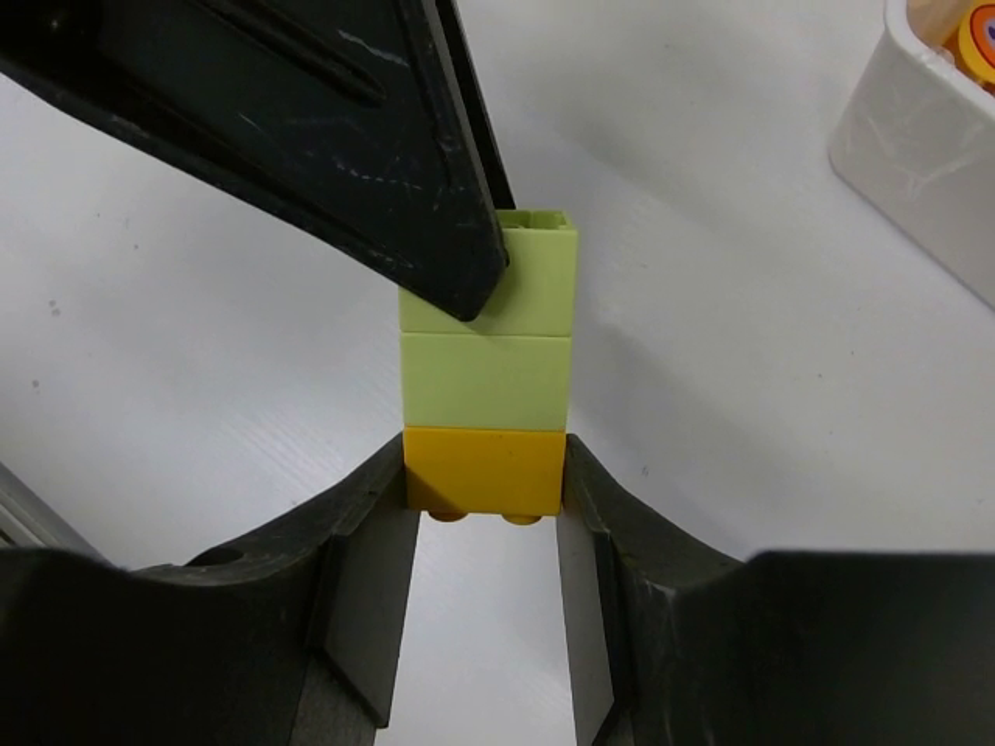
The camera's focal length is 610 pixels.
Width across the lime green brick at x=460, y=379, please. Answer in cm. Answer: That'd be about 1.8 cm.
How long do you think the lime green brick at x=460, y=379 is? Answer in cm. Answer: I make the lime green brick at x=460, y=379 about 3.1 cm.
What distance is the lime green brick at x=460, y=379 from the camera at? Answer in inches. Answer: 4.6 in.
